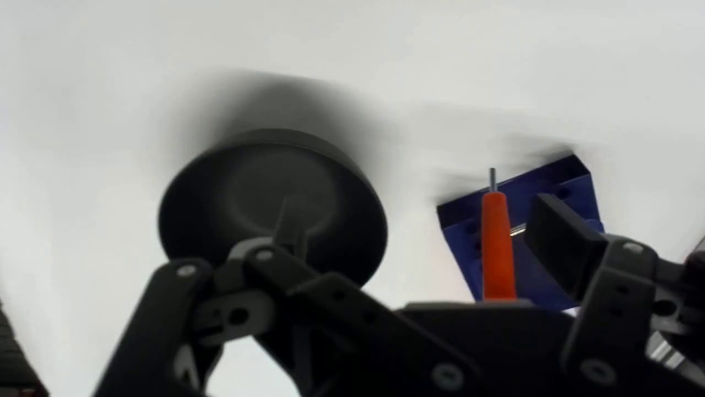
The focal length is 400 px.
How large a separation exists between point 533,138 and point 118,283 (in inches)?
16.73

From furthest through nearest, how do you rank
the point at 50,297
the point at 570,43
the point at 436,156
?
the point at 50,297, the point at 436,156, the point at 570,43

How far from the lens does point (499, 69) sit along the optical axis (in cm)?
29.8

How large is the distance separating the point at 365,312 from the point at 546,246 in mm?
91

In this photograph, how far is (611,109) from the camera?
30.6 centimetres

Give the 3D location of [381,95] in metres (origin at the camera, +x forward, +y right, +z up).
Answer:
(0.313, 0.021, 0.081)

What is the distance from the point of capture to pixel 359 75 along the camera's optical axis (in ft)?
1.007

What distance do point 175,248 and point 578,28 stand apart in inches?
13.02

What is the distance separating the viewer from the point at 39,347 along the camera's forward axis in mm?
478

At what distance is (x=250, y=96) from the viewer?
32.0cm

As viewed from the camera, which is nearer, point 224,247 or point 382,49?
point 382,49

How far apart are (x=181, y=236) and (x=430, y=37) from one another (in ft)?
0.781

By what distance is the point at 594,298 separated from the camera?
0.287ft

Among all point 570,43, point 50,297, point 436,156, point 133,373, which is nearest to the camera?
point 133,373

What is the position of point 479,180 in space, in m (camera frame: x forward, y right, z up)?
(0.345, 0.106, 0.017)

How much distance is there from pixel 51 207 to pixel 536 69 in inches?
17.32

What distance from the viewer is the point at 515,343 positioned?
0.274ft

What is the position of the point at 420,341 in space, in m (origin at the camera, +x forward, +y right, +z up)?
(0.076, 0.012, -0.027)

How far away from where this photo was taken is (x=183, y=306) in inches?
3.58

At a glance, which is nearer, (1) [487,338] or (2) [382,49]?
(1) [487,338]

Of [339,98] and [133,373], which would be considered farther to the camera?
[339,98]

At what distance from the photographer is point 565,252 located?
133mm

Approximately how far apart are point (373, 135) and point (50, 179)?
29.6cm
